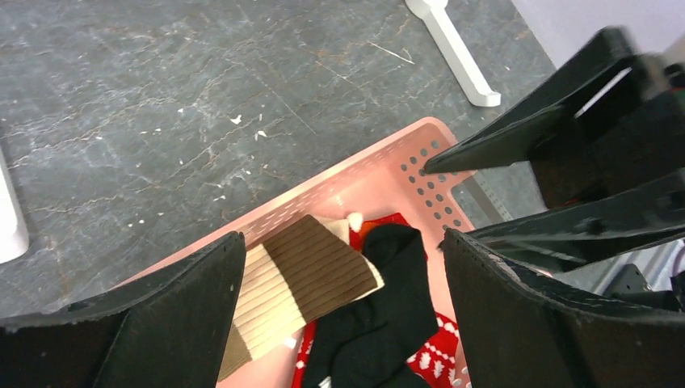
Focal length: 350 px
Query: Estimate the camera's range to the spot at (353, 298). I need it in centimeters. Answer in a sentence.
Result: The distance from the camera to the spot at (353, 298) is 27.1cm.
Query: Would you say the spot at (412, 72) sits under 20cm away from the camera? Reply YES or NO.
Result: NO
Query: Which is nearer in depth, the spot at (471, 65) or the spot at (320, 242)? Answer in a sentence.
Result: Looking at the spot at (471, 65) and the spot at (320, 242), the camera sits closer to the spot at (320, 242).
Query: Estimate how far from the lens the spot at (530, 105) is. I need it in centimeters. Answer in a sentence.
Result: Seen from the camera, the spot at (530, 105) lies at a depth of 19.9cm.
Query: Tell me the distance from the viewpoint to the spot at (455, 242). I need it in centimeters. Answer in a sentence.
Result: The camera sees the spot at (455, 242) at a depth of 13.0cm.
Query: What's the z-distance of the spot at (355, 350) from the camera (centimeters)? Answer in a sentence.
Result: The distance from the camera to the spot at (355, 350) is 26.3cm.
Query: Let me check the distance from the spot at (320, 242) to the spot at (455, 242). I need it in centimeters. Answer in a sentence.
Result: distance from the spot at (320, 242) to the spot at (455, 242) is roughly 16.0cm
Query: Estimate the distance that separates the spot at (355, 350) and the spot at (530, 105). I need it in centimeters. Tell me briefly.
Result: Straight-line distance, the spot at (355, 350) to the spot at (530, 105): 20.6cm.
